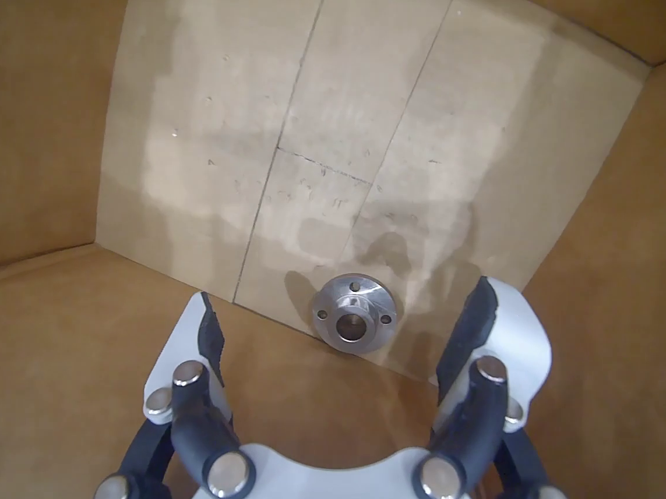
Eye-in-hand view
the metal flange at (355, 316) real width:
2.2 inches
